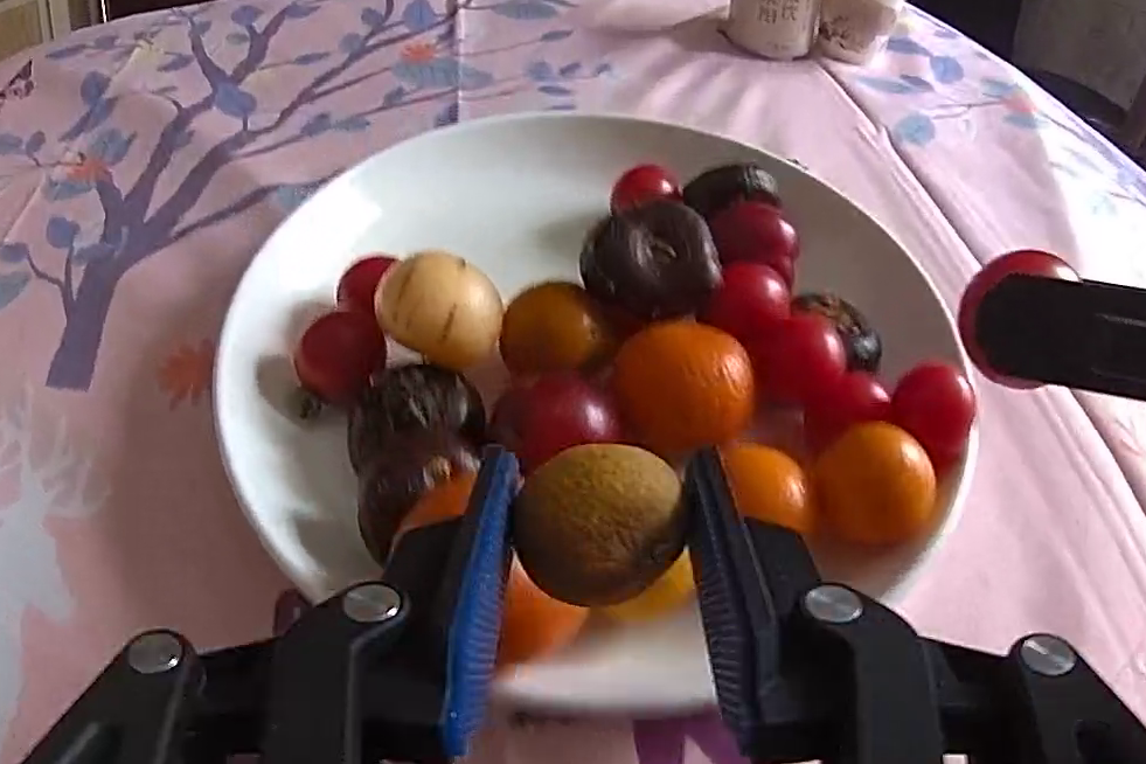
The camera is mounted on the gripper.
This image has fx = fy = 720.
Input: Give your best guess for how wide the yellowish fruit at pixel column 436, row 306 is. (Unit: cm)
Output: 4.0 centimeters
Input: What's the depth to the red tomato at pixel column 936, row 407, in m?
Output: 0.198 meters
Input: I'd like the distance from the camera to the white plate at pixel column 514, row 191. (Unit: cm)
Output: 31.4 centimeters
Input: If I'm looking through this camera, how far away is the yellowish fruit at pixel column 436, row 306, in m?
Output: 0.209 meters
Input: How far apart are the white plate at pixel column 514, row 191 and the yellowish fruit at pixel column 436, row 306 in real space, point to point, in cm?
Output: 11.7 centimeters
